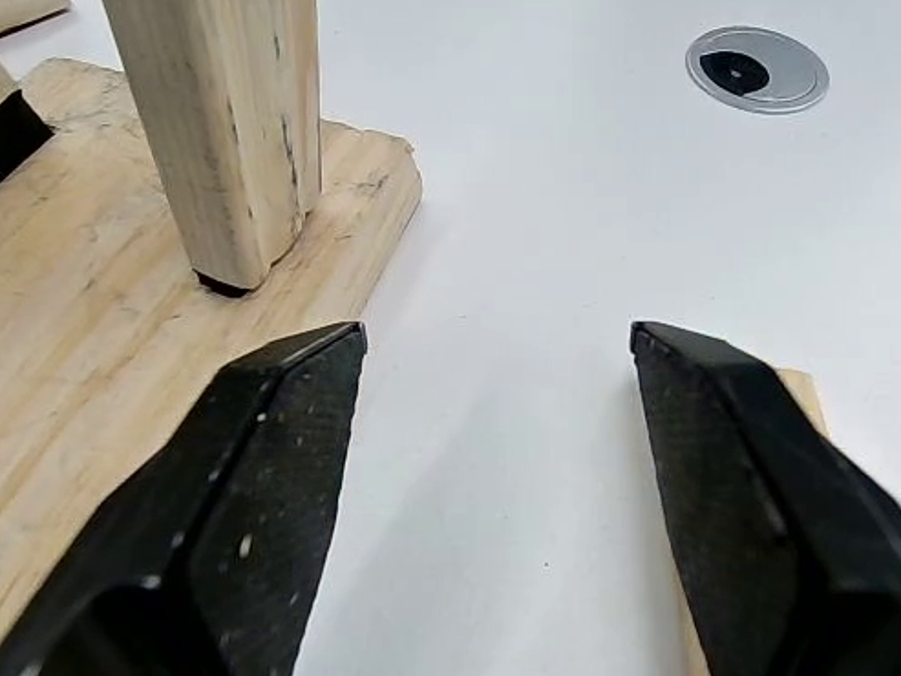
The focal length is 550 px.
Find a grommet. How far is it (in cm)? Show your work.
Pixel: (757, 72)
Edge pixels: (688, 62), (828, 77)
Span in the image = √((828 - 688)² + (77 - 62)²) = 141 px
True span ≈ 6.0 cm
Distance from the camera = focal length · true span / span in the image = 550 · 6.0 / 141 = 23.4 cm
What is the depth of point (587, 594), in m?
0.13
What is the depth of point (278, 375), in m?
0.07
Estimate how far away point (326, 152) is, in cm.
17.2
